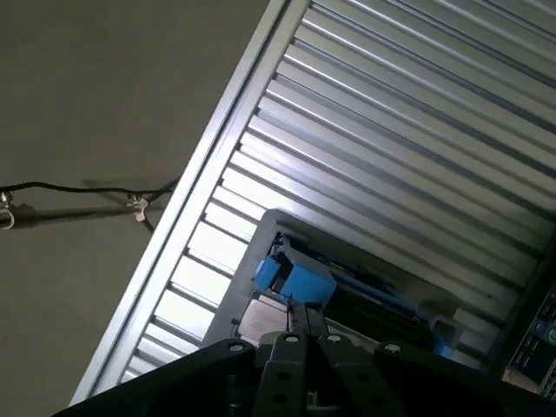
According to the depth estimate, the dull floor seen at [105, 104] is 111 cm from the camera.
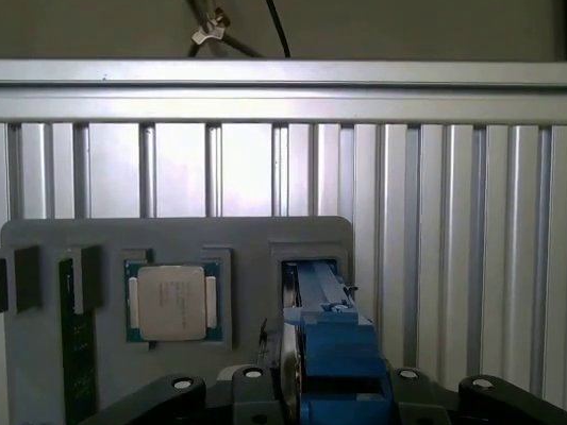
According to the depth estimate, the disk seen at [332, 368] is 10 cm from the camera.
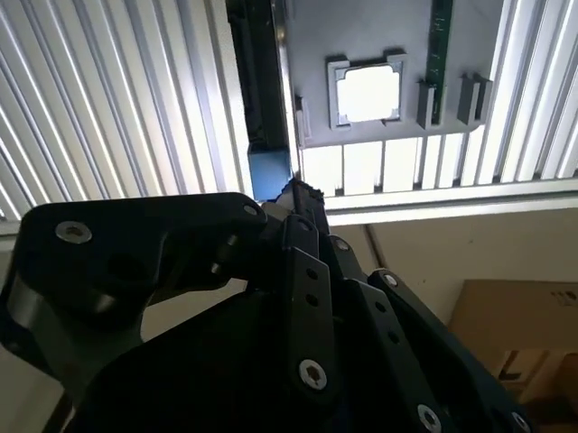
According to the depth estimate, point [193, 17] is 28 cm from the camera.
